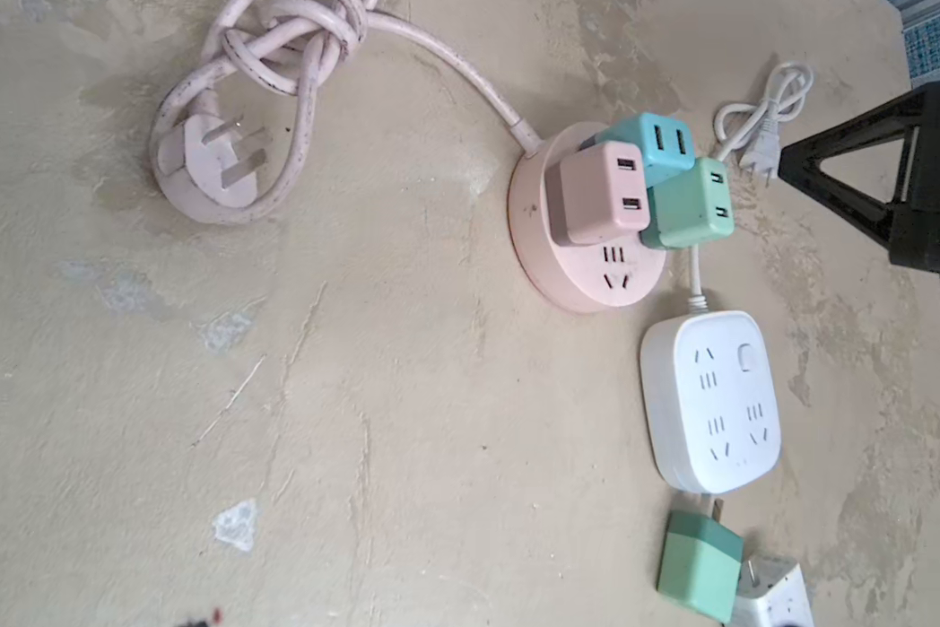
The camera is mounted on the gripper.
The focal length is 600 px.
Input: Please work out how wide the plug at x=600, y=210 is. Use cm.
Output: Around 4.7 centimetres
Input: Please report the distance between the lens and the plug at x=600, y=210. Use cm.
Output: Around 27.7 centimetres
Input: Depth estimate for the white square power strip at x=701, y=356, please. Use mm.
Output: Around 365 millimetres
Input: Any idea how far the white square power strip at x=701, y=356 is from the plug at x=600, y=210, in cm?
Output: Around 14.0 centimetres
